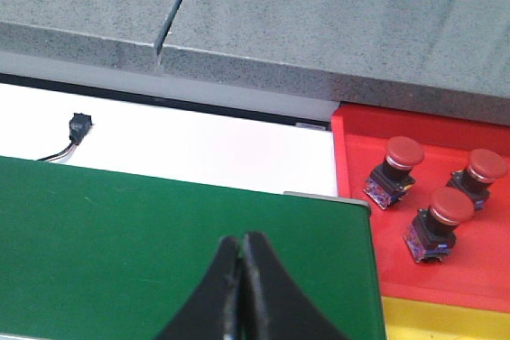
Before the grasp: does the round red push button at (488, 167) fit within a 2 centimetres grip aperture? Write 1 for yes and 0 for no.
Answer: 0
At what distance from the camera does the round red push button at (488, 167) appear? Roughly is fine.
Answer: It's roughly 43 centimetres from the lens.
